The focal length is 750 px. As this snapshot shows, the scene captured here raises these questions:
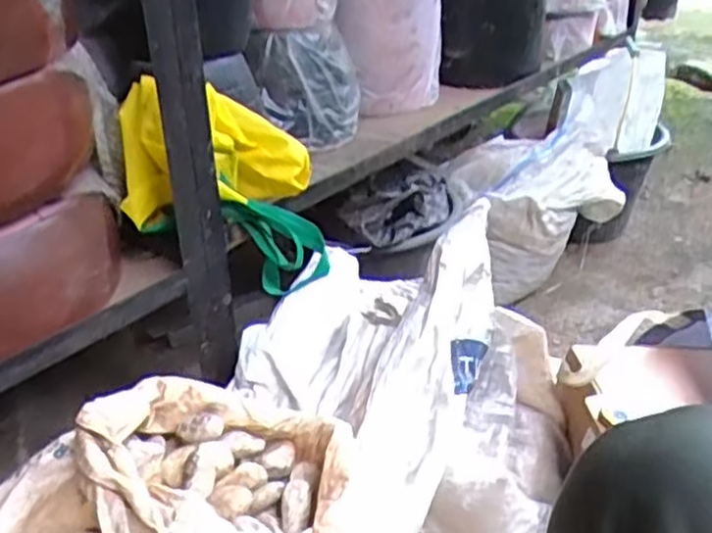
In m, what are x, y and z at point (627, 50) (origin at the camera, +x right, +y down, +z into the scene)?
(0.436, -0.348, 1.211)

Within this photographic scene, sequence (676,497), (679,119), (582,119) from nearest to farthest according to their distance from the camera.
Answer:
1. (676,497)
2. (582,119)
3. (679,119)

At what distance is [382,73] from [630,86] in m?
0.48

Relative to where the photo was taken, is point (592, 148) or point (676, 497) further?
point (592, 148)

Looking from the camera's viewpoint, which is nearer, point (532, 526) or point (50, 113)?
point (50, 113)

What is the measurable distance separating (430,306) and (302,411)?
161 mm

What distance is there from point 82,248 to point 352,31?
1.506 ft

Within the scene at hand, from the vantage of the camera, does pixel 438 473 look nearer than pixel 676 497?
No

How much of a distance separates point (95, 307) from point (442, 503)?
38.6 centimetres

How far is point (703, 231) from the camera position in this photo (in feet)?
4.67

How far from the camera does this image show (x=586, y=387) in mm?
834

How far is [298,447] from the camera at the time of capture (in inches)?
27.61

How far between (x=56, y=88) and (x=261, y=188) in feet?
0.83

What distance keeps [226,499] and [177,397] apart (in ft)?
0.37

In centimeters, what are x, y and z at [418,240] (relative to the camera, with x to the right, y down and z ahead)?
(8.2, -3.4, 98.8)

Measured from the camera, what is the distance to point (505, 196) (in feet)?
3.66

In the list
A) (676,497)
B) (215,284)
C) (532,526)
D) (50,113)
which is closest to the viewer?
(676,497)

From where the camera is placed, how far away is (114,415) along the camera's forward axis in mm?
626

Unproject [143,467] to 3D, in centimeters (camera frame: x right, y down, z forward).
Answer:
(-18.4, 17.5, 65.4)

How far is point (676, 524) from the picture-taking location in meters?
0.30

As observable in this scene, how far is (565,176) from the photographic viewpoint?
3.705 feet

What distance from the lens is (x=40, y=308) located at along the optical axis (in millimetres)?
690

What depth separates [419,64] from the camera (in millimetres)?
1016
